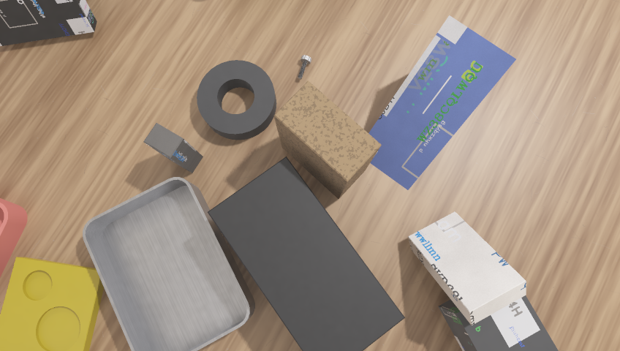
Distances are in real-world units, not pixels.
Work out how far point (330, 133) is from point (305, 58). 124 millimeters
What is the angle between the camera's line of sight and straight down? 11 deg
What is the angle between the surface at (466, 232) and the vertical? 48 deg
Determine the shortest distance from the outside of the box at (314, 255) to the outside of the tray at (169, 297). 7 millimeters
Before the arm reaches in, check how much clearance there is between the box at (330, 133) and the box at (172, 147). 70 millimeters
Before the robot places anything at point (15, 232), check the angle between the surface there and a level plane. 90 deg
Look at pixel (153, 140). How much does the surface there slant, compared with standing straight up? 90 deg
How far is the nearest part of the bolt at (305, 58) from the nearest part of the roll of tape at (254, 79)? 24 millimeters
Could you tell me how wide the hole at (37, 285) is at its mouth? 24 millimeters
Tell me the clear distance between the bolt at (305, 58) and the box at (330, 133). 38 millimeters
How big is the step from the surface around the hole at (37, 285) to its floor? 4 millimeters
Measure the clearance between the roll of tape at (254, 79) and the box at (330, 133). 23 millimeters
